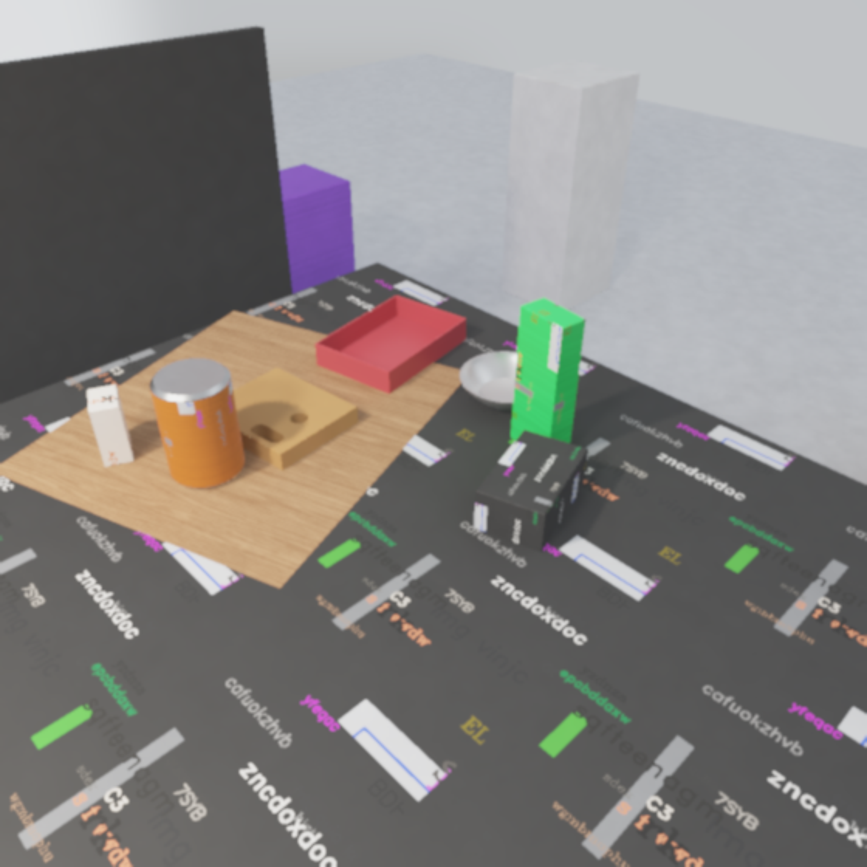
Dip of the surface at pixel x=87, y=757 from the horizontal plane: 0 deg
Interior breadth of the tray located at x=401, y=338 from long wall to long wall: 10.9 cm
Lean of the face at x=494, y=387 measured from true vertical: 89 deg
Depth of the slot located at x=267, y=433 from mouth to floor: 1.6 cm
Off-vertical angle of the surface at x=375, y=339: 89 deg
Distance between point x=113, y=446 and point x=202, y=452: 11.3 cm
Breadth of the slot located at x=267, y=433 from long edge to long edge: 1.7 cm
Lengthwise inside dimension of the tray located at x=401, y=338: 15.6 cm
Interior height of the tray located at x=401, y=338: 2.8 cm
